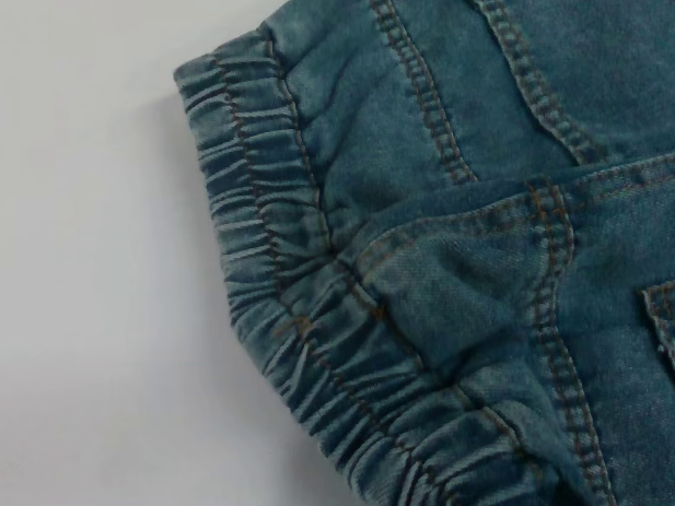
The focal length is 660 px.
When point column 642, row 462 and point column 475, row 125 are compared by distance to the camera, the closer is point column 642, row 462.
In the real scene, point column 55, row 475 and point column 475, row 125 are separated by 209 mm, point to point.
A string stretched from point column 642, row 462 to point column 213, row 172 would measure 187 mm.
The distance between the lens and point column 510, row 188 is 255 mm.
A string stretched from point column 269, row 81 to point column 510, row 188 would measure 105 mm.
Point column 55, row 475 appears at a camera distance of 241 mm.
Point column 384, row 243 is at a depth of 248 mm.
